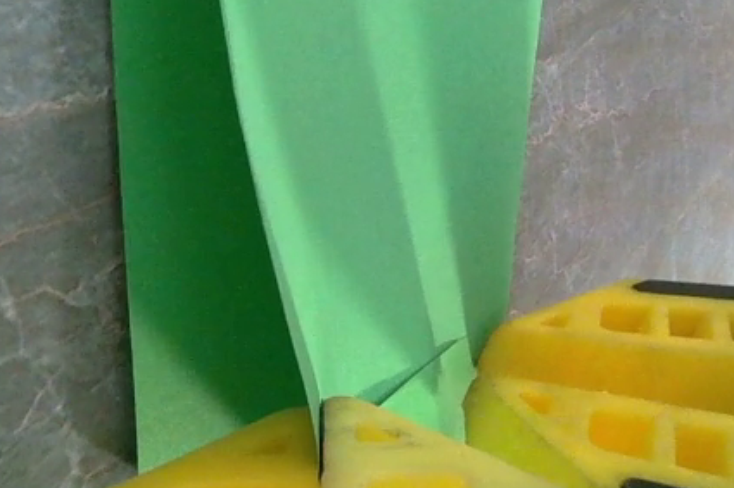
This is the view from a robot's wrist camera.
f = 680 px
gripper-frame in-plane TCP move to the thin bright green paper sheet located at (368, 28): right 0.5 cm, then up 4.7 cm
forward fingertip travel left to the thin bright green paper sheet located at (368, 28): 4.2 cm
